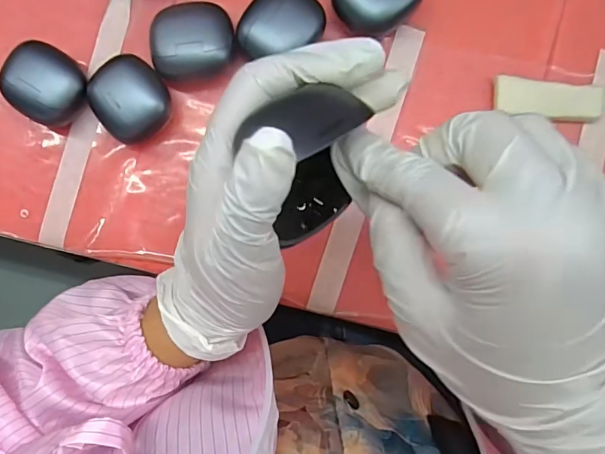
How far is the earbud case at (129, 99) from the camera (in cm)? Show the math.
Edges: (102, 65), (157, 132)
Actual size ~ 6.0 cm
Size in the image = sqrt((157 - 102)**2 + (132 - 65)**2) = 87 px
Focal length ~ 450 px
Distance from the camera = focal length * actual size / size in the image = 450 * 6.0 / 87 = 31.0 cm
